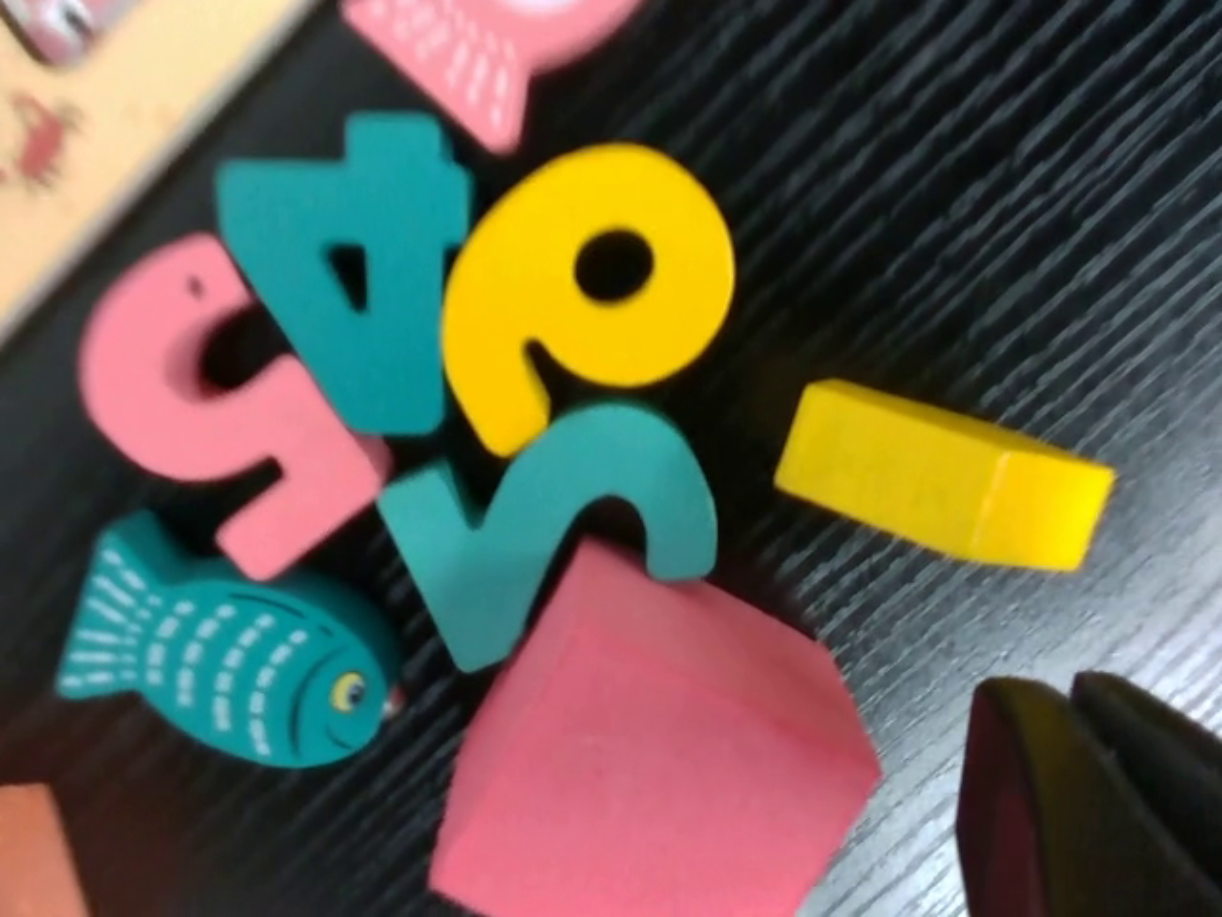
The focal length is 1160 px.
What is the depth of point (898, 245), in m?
0.141
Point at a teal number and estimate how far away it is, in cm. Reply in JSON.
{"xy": [554, 526], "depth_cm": 13.8}
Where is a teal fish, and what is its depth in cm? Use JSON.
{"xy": [220, 642], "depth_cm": 14.0}
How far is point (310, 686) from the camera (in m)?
0.141
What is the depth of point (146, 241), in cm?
14.4
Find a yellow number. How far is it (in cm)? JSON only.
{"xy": [583, 289], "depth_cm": 14.1}
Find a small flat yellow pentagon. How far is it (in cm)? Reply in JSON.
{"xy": [948, 474], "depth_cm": 11.9}
